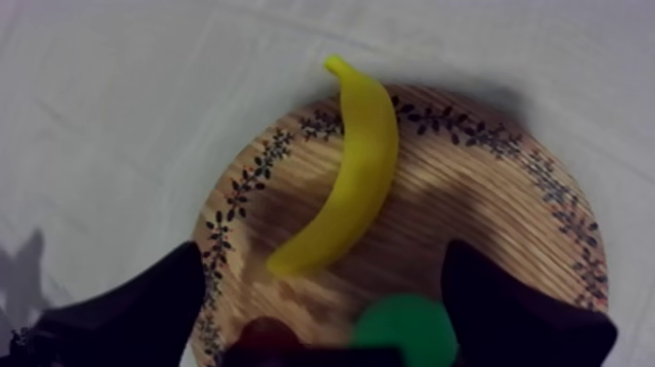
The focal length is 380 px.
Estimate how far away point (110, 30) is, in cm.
32.7
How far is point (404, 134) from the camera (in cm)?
24.4
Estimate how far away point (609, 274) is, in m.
0.21
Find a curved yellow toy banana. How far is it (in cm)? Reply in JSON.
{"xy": [322, 242], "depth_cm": 22.6}
